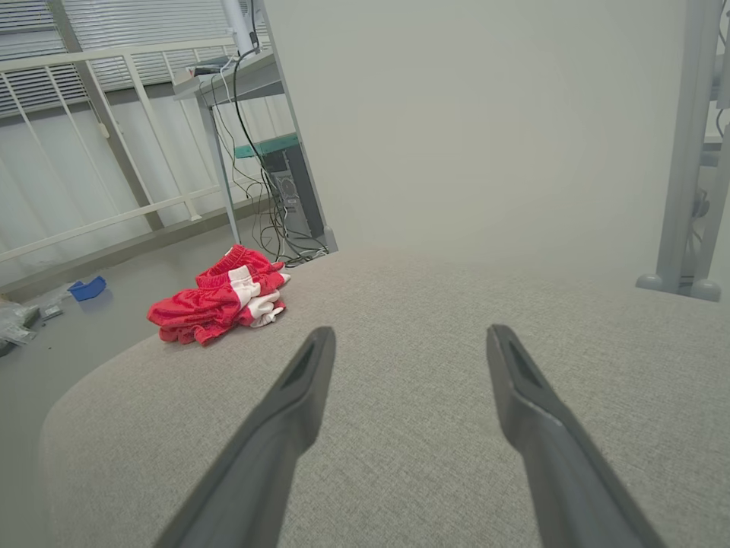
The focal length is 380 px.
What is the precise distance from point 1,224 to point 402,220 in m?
2.068

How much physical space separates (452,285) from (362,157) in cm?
66.2

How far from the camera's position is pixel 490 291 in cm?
37.9

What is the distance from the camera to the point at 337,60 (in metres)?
0.924

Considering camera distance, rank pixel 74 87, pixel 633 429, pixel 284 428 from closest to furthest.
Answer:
1. pixel 284 428
2. pixel 633 429
3. pixel 74 87

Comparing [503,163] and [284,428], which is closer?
[284,428]

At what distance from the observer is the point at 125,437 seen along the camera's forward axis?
1.044 feet

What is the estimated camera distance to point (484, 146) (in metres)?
0.719

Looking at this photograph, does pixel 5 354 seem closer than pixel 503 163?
No

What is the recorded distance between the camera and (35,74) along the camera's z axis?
1.902m

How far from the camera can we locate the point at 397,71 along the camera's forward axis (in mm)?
805

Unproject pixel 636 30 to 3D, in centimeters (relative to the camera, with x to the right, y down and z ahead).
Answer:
(35.7, -32.4, 47.4)

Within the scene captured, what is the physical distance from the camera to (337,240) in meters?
1.257

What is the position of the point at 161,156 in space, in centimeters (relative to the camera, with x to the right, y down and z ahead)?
(-117.2, -67.5, 234.7)

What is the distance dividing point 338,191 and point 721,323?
97.8 centimetres

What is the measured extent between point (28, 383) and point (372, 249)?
120.3cm

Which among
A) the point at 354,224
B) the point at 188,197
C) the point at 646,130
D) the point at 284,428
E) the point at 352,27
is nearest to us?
the point at 284,428

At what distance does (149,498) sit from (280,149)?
5.322 feet

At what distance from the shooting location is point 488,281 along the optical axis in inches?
15.90

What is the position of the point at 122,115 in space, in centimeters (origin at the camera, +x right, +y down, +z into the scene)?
(-129.1, -84.5, 218.8)

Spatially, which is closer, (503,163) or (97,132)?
(503,163)

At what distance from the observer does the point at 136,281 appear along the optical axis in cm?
191.2

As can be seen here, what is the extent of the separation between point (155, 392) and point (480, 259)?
67.7 cm
